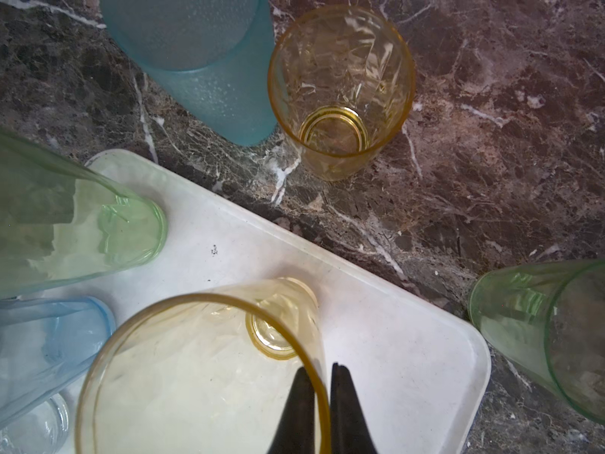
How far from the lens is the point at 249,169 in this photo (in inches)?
9.43

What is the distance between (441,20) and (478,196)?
0.526 ft

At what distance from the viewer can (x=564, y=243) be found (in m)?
0.214

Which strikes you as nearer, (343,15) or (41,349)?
(343,15)

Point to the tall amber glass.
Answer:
(196,373)

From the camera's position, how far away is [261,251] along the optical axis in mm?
228

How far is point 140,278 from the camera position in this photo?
0.769 feet

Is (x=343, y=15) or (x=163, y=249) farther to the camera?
(x=163, y=249)

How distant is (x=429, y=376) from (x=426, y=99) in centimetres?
23.3

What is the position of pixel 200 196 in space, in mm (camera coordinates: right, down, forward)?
(-90, -25, 234)

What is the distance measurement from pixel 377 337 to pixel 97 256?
0.688 feet

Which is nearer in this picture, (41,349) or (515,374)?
(41,349)

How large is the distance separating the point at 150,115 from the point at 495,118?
12.63 inches

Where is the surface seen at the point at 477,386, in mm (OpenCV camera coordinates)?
(146, 124, 199)

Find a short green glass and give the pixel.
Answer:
[588, 341]

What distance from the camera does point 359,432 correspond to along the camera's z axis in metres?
0.059

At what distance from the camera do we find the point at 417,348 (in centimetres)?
21.3

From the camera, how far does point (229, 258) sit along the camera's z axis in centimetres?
23.0

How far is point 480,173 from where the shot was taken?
225 millimetres
